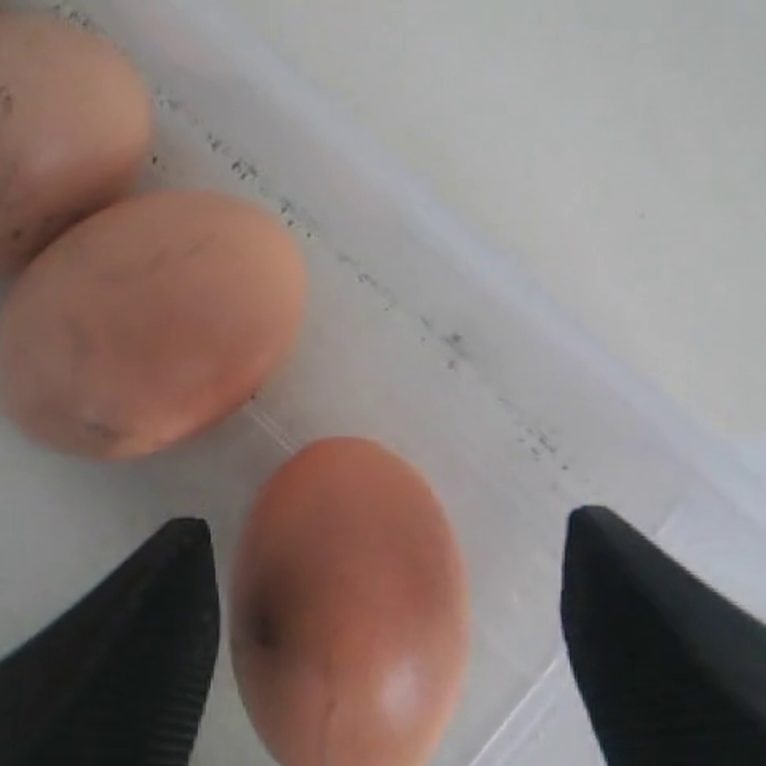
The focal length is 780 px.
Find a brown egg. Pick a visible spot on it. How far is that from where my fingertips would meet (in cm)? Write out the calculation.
Where the fingertips would meet: at (387, 573), depth ≈ 12.0 cm
Brown egg: at (350, 597), depth ≈ 12.1 cm
Ahead = object depth - fingertip depth = 12.1 - 12.0 = 0.1 cm
Right of the fingertips ≈ -0.6 cm
Down from the fingertips ≈ 0.4 cm
Distance = √(ahead² + right² + down²) = √(0.1² + (-0.6)² + 0.4²) = 0.7 cm
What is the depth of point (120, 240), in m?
0.128
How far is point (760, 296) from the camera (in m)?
0.180
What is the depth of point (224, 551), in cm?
16.8
